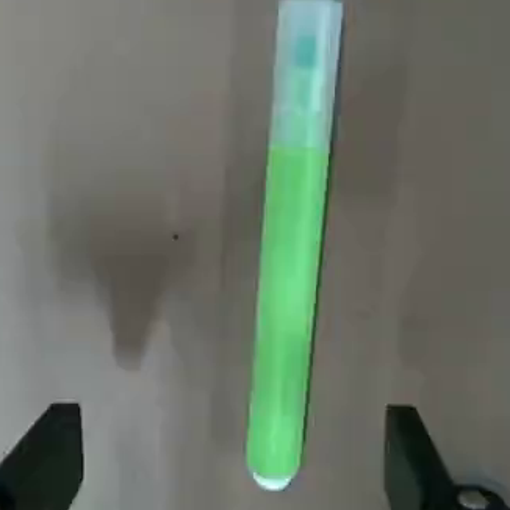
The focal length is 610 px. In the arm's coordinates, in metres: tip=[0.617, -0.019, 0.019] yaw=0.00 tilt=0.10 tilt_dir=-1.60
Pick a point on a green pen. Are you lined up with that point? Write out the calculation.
Green pen: pixel (308, 24)
Spot straight below the gripper: (241, 387)
Error right in the image ≈ 0.018 m
Error up in the image ≈ 0.098 m
Image right, in the arm's axes = (cos(yaw), sin(yaw)) = (cos(0.00), sin(0.00)) = (1.000, 0.000)
Image up, in the arm's axes = (-sin(yaw), cos(yaw)) = (0.000, 1.000)
Move = error right * image right + error up * image up = 0.018 * (1.000, 0.000) + 0.098 * (0.000, 1.000) = (0.018, 0.098) m
Goal = tip + move = (0.617, -0.019) + (0.018, 0.098) = (0.635, 0.079) m
Length of the move = sqrt(0.018^2 + 0.098^2) = 0.100 m
Lined up (within 0.02 m)? 0.100 >= 0.02, so no
